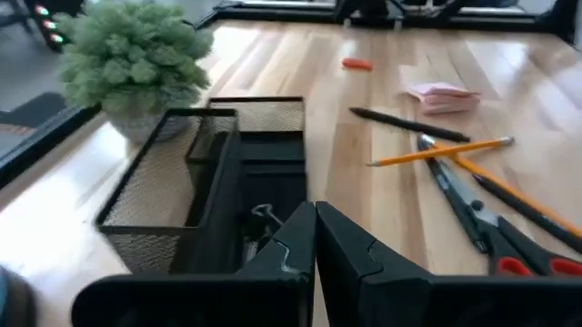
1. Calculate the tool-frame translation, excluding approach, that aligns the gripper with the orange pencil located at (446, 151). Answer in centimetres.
You'd move 15.1 cm right and 3.6 cm down.
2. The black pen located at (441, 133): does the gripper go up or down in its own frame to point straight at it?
Go down.
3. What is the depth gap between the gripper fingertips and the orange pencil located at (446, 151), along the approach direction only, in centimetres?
It's 20.0 cm.
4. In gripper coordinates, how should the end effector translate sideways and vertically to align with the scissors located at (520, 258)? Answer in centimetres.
Move 16.1 cm right and 8.5 cm down.
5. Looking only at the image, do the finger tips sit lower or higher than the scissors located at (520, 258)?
The finger tips are higher in the image.
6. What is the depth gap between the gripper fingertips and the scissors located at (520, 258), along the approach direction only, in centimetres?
It's 8.6 cm.
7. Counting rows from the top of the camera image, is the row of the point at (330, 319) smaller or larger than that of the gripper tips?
The row number is larger for the point at (330, 319).
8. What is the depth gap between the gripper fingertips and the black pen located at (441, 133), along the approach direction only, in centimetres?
It's 24.0 cm.
